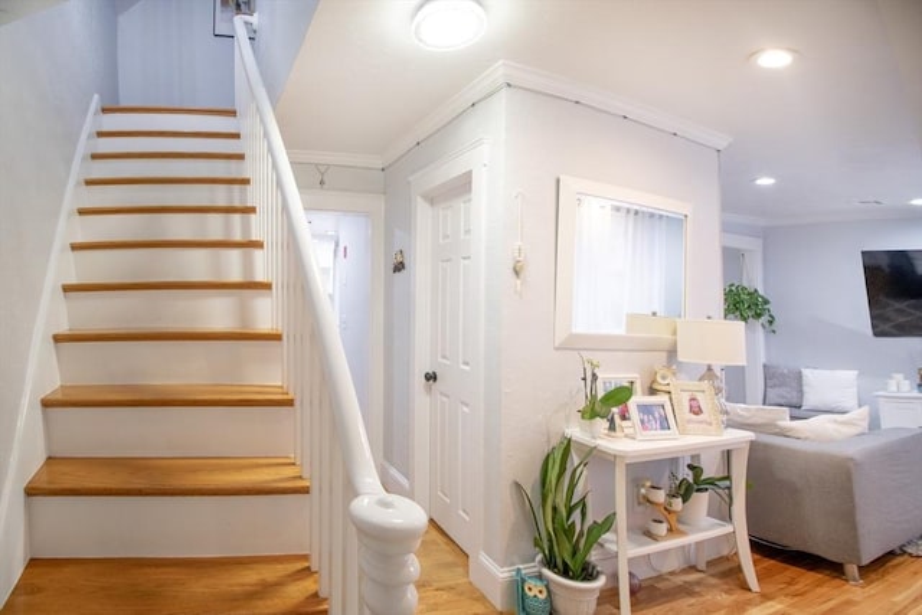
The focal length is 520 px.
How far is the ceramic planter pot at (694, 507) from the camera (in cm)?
257.0
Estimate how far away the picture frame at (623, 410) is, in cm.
242.4
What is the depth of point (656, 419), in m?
2.432
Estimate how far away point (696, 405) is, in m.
2.547
